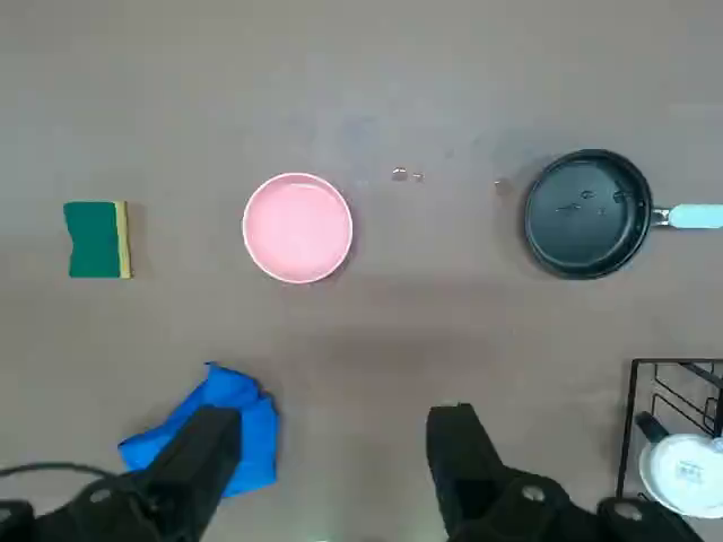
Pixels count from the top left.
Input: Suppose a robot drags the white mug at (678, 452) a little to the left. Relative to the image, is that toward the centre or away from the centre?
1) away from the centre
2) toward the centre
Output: 2
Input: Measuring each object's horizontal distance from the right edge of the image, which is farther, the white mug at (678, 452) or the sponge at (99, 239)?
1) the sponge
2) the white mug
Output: 1
